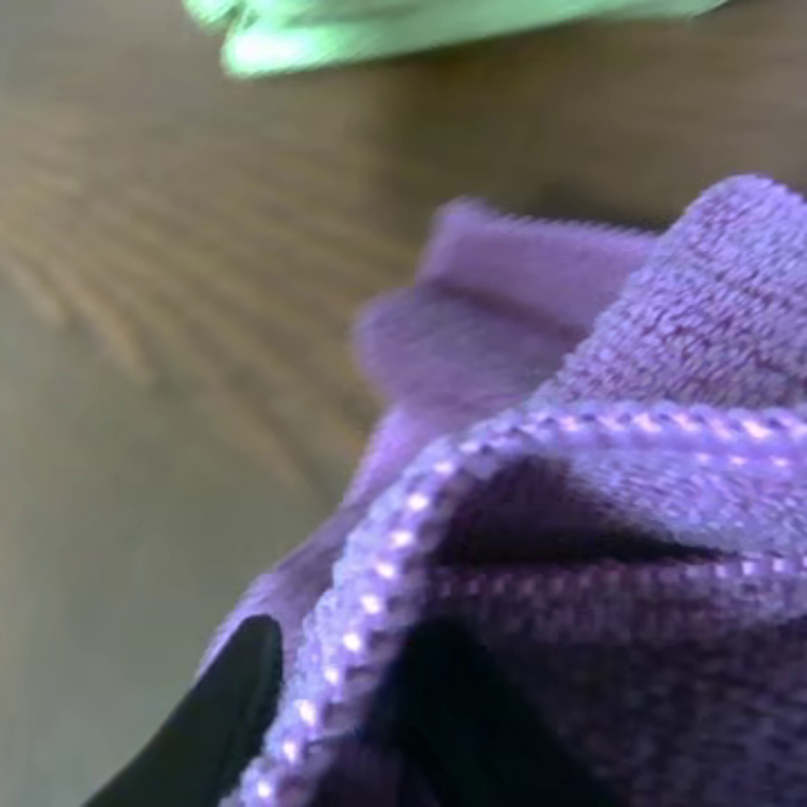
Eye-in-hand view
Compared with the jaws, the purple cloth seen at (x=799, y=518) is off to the right.
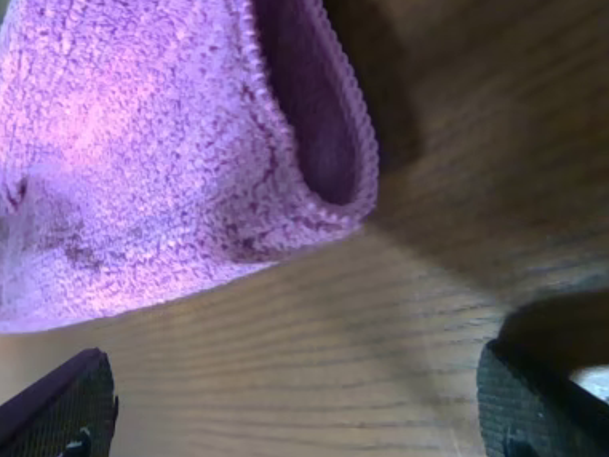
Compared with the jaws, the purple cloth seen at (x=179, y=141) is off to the left.
